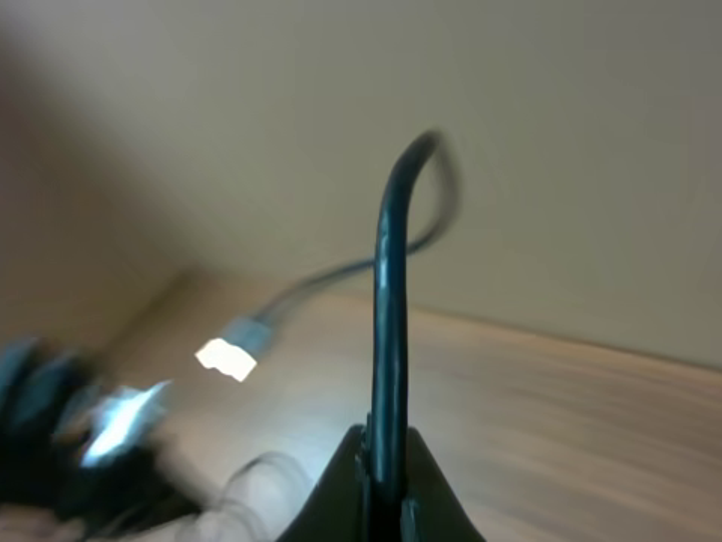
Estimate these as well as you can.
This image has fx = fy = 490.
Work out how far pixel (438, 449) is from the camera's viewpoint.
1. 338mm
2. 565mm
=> 2. 565mm
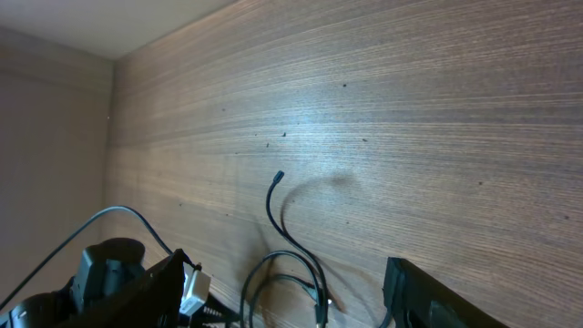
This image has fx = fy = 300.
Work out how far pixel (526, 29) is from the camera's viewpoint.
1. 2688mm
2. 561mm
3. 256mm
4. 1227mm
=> 3. 256mm
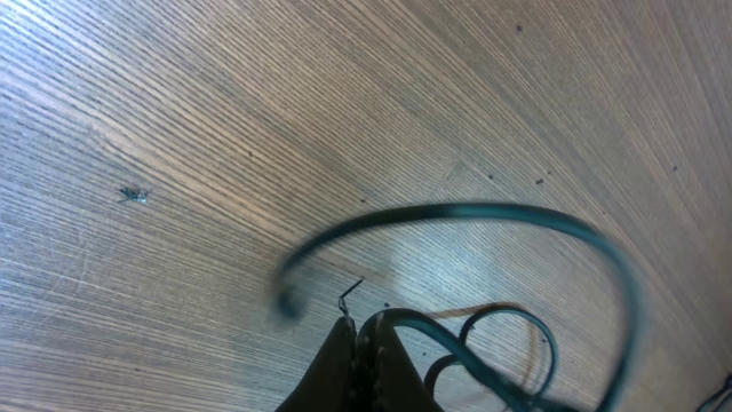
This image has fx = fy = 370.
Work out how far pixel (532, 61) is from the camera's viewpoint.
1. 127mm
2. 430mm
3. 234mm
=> 3. 234mm
